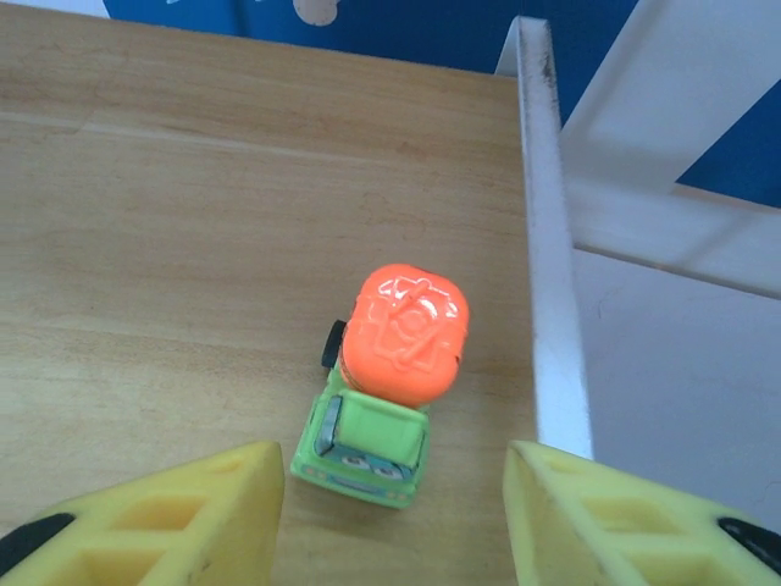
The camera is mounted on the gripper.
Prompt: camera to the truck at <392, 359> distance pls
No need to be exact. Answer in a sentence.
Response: The truck at <392, 359> has a depth from the camera of 97 mm.

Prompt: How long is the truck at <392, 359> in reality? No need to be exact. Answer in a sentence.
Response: The estimated length of the truck at <392, 359> is 54 mm.

